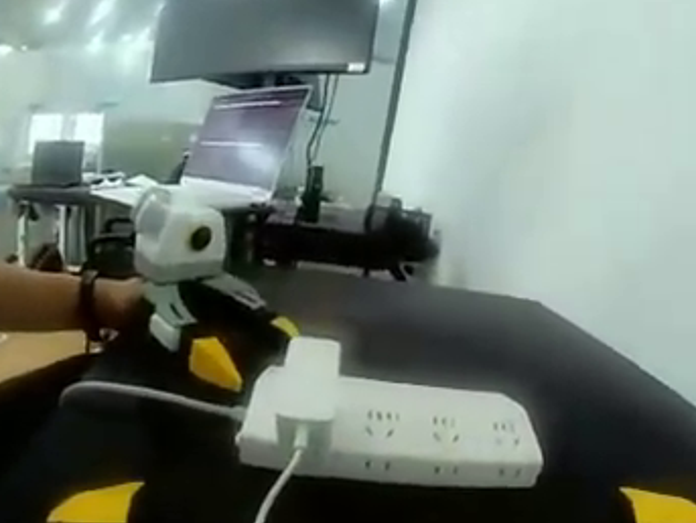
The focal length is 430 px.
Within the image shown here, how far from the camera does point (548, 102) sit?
2.981ft

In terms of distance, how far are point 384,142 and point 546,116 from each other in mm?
2002

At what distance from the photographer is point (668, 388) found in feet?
1.489

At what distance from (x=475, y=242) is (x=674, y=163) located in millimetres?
771

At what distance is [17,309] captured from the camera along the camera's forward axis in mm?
323

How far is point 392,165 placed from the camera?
2650 millimetres

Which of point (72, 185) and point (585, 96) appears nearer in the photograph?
point (585, 96)

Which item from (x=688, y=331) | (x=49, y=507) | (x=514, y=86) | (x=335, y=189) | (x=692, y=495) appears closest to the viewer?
(x=49, y=507)

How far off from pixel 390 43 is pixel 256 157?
2357 millimetres

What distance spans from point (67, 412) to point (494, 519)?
0.298 metres

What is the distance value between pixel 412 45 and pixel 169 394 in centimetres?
277.4

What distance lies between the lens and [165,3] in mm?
909

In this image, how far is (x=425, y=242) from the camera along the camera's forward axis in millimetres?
1588

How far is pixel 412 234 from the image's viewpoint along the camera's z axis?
157.8cm

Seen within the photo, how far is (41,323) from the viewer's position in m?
0.345

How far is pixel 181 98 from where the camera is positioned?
2827 mm

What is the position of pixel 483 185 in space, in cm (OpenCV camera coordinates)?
(40.9, -23.7, 124.9)

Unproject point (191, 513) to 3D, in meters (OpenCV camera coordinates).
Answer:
(-0.087, 0.132, 0.190)

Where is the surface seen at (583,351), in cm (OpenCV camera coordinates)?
(35.1, 13.1, 56.3)

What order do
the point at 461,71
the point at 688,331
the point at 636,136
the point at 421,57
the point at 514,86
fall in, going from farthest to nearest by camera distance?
the point at 421,57 → the point at 461,71 → the point at 514,86 → the point at 636,136 → the point at 688,331

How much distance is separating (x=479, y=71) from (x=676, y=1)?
3.090 ft

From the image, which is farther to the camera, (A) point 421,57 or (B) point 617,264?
(A) point 421,57
